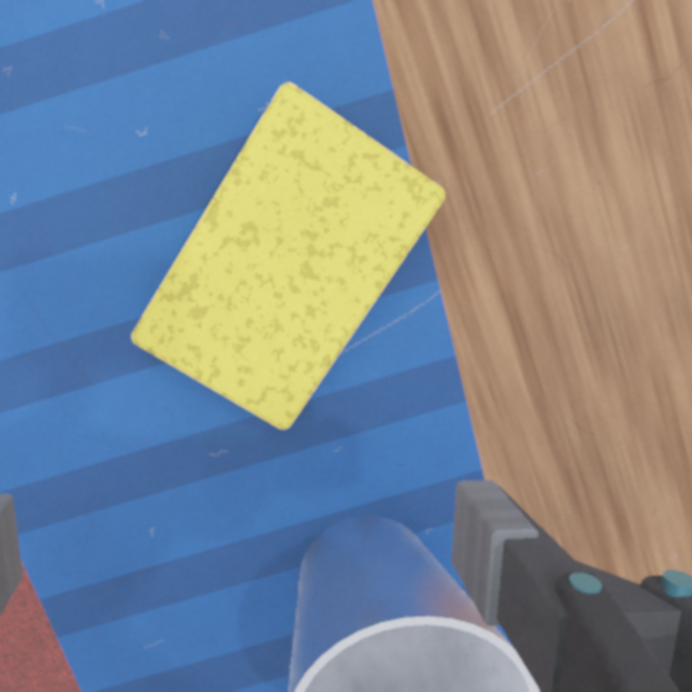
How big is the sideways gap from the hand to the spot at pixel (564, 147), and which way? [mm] right 136
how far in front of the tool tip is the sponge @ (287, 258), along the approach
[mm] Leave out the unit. 110
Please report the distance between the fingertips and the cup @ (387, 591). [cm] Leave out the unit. 11.1
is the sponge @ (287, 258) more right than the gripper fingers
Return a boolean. True
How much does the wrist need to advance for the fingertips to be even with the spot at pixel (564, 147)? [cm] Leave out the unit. 14.5
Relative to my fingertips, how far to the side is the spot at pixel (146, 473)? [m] left 0.045
